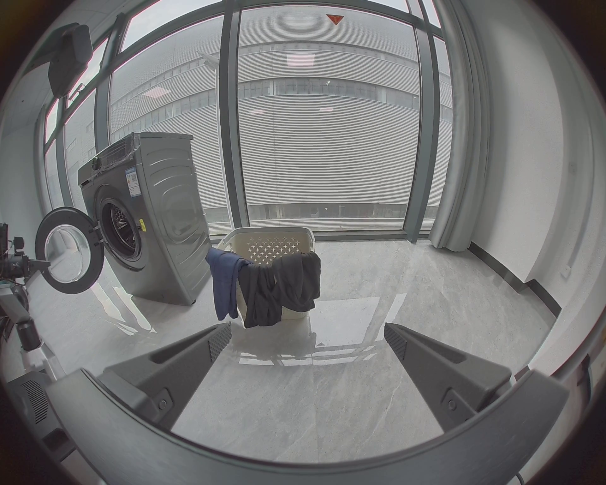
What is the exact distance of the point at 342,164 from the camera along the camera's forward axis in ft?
3.833

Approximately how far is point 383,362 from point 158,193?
1.117 metres

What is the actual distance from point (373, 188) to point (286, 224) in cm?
79.1

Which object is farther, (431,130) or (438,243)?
(438,243)

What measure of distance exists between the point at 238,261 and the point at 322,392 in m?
0.529

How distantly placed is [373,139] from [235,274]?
4.273 feet

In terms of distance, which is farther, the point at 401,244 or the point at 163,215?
the point at 401,244

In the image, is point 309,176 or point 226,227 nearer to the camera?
point 309,176

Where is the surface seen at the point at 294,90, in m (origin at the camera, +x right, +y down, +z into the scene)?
(-0.065, -1.065, 0.897)

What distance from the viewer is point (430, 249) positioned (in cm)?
122.1

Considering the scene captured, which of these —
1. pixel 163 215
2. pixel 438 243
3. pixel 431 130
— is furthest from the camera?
pixel 438 243

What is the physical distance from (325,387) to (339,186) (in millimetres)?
1255

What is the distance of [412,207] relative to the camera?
50.13 inches

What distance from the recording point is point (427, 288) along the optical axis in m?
0.833

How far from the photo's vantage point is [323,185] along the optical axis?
1244mm

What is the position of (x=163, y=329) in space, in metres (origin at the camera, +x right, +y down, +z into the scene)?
(-0.690, 0.431, 0.593)

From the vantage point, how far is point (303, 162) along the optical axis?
3.792 feet

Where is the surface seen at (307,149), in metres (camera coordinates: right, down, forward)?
(0.032, -0.681, 1.112)

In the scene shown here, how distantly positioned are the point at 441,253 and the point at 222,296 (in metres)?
1.618

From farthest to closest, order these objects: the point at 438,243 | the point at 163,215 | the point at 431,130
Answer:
the point at 438,243, the point at 431,130, the point at 163,215

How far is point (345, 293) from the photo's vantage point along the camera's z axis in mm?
849

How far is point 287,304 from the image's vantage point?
567 mm

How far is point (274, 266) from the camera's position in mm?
532
